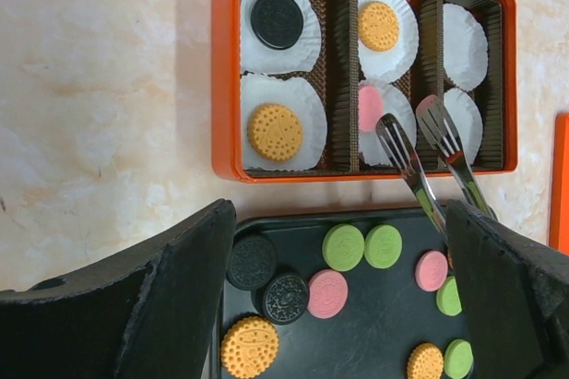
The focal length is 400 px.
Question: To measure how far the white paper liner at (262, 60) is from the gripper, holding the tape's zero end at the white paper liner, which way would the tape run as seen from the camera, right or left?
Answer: Right

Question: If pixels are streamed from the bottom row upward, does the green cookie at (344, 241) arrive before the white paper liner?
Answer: Yes

